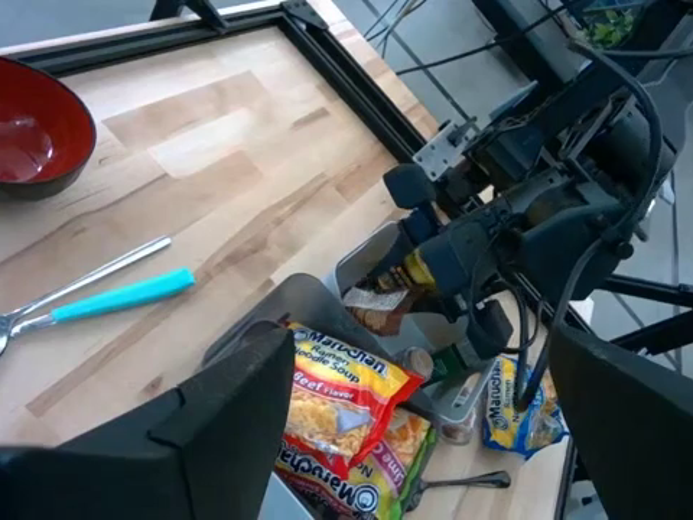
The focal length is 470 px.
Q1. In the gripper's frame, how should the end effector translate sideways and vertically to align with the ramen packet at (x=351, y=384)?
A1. 0.036 m to the left and 0.168 m down

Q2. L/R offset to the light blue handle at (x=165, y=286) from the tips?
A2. 0.196 m to the left

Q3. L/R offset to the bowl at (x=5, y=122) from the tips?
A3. 0.304 m to the left

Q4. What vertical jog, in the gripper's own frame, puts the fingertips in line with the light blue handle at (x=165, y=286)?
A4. 0.098 m down

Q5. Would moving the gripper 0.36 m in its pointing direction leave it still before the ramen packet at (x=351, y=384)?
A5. No

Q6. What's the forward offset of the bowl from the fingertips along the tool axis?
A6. About 0.277 m

